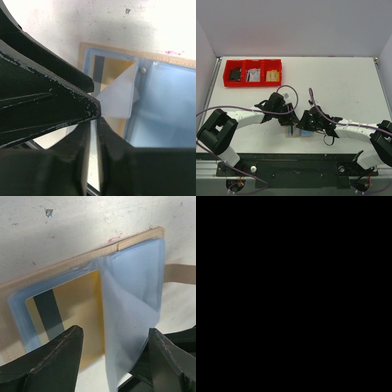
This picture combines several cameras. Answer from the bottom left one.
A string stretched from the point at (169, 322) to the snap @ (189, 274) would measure 97 mm.
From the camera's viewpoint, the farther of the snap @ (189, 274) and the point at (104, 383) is the point at (104, 383).
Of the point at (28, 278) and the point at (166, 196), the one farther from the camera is the point at (166, 196).
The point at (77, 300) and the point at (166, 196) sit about 115 mm from each other.
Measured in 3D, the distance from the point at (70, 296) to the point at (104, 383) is 140 mm.
